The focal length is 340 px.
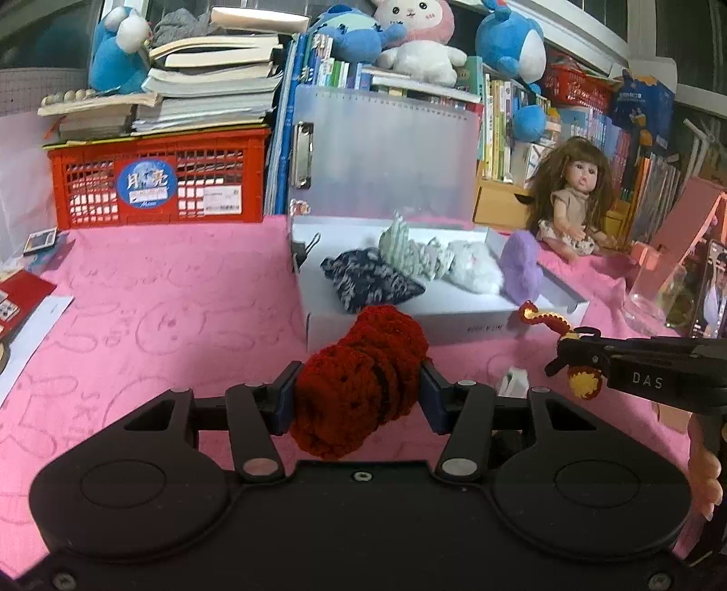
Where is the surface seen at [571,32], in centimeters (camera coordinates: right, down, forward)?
(57.4, -69.7, 59.3)

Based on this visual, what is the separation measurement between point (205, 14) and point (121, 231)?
1.169 feet

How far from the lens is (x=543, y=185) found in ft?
1.877

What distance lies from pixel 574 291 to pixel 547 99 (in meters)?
0.517

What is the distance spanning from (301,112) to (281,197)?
137mm

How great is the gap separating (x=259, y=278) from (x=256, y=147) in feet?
0.725

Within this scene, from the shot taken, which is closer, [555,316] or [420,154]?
[555,316]

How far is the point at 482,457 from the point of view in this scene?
0.062m

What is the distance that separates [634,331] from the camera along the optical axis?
1.112 feet

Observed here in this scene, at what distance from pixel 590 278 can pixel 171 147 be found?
0.685 m

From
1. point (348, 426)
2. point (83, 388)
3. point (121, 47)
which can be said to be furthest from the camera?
point (121, 47)

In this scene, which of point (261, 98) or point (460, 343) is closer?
point (460, 343)

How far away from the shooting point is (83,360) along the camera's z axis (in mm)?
193

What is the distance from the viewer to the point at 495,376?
0.820 ft

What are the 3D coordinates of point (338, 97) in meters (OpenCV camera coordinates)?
(-0.036, -0.281, 0.450)

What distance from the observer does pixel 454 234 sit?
0.486 m

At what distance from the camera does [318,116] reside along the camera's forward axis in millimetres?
452

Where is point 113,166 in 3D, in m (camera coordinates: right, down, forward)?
(-0.382, -0.185, 0.394)

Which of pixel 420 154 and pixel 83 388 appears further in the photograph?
pixel 420 154

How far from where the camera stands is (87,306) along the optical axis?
24.8 centimetres

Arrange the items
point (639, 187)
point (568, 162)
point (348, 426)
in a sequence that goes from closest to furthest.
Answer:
point (348, 426), point (568, 162), point (639, 187)

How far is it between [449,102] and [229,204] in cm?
41.5

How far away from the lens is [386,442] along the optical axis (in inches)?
7.40
